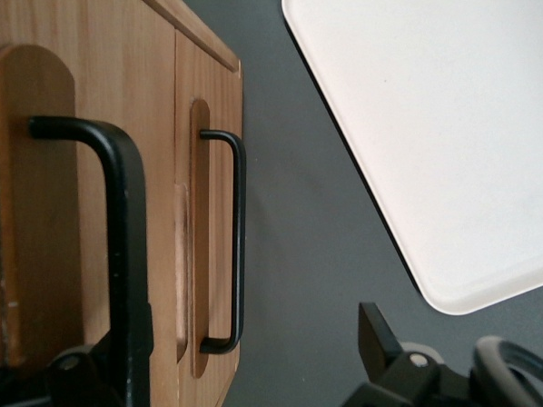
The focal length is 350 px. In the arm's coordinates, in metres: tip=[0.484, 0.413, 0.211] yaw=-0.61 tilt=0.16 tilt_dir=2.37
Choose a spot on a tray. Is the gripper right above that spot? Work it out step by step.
Tray: at (434, 65)
Where the gripper would land: (298, 216)
Gap right in the image ≈ 0.135 m
Gap up in the image ≈ 0.149 m
Image right, in the arm's axes = (cos(yaw), sin(yaw)) = (cos(-0.61), sin(-0.61)) = (0.820, -0.573)
Image up, in the arm's axes = (-sin(yaw), cos(yaw)) = (0.573, 0.820)
Move = gap right × image right + gap up × image up = 0.135 × (0.820, -0.573) + 0.149 × (0.573, 0.820) = (0.196, 0.045) m
Goal = tip + move = (0.484, 0.413) + (0.196, 0.045) = (0.680, 0.458) m
Distance to move = √(0.196² + 0.045²) = 0.201 m
Lined up (within 0.02 m)? 0.201 ≥ 0.02, so no
